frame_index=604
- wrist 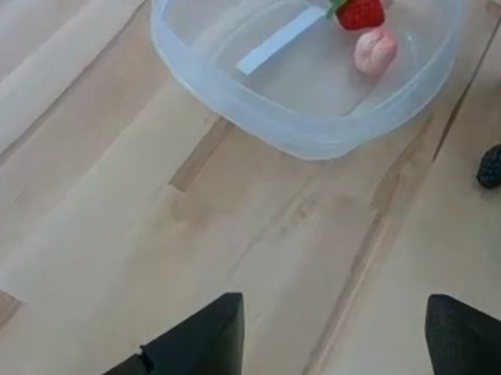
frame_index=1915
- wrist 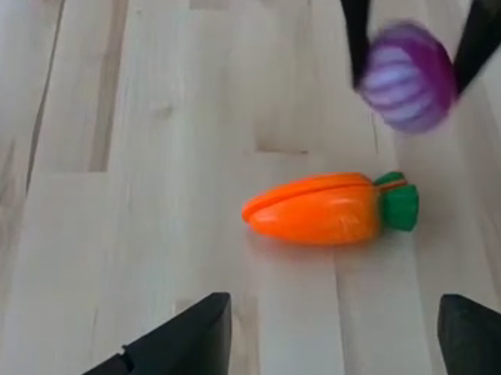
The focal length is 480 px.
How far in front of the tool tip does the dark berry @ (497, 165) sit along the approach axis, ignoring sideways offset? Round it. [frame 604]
18 centimeters.
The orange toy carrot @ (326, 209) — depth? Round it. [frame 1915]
25 centimeters from the camera.
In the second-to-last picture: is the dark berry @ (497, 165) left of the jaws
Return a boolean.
False
